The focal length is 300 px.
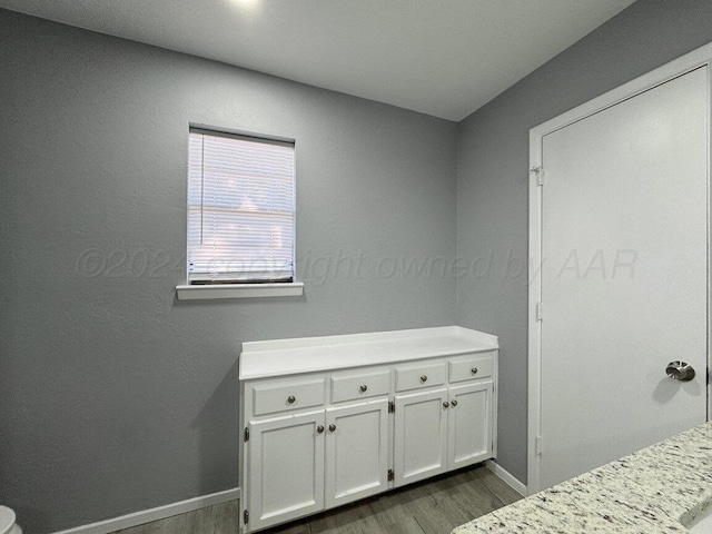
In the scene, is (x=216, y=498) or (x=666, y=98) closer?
(x=666, y=98)

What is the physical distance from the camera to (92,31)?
1593mm

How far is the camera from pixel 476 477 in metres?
2.03

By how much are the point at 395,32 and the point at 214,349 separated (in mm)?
2056

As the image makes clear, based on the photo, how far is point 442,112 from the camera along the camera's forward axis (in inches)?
94.5

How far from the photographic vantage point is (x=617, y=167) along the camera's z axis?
146cm

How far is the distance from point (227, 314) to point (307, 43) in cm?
163

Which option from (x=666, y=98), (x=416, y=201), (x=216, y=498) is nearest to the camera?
(x=666, y=98)

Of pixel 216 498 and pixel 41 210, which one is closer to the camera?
pixel 41 210

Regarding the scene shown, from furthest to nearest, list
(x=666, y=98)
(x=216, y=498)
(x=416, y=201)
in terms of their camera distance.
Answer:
1. (x=416, y=201)
2. (x=216, y=498)
3. (x=666, y=98)

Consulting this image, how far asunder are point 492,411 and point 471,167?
182 centimetres

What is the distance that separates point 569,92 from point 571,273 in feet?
3.32

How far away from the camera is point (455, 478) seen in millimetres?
2012

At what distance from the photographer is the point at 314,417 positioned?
1.58 meters

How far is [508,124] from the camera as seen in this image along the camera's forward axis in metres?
2.07

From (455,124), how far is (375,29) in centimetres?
121

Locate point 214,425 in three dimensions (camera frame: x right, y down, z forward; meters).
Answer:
(-0.85, 0.95, 1.79)

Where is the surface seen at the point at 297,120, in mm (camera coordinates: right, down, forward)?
(-389, -975, 1997)

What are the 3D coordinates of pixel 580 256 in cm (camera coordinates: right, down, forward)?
(122, -6, 163)

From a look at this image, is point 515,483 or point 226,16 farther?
point 515,483

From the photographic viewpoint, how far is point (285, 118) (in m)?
1.97

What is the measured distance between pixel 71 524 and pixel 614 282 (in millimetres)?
3003

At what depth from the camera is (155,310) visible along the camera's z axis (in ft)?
5.56
